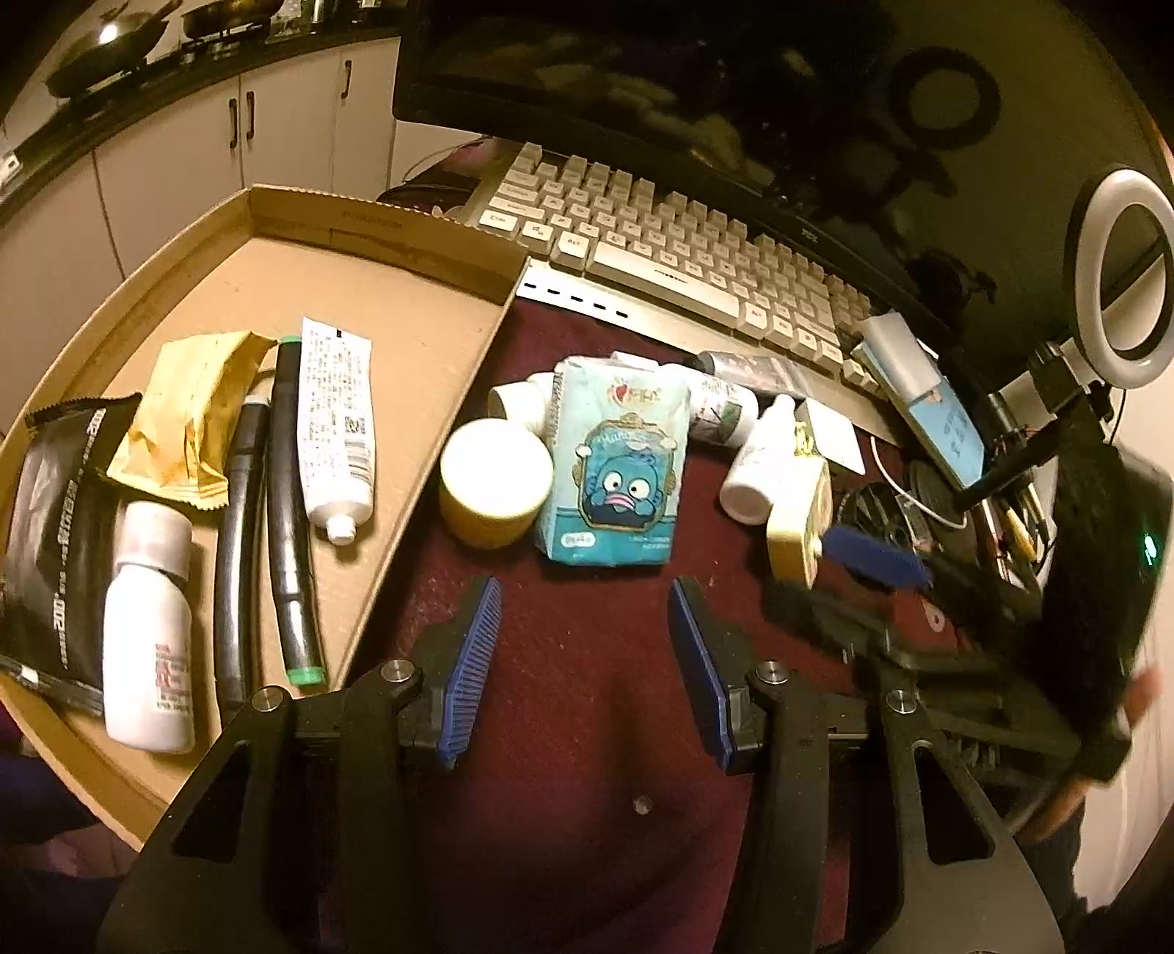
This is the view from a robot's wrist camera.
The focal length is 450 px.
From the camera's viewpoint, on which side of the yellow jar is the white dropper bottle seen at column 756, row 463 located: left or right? Right
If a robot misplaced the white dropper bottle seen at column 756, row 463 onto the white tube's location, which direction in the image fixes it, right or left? Right
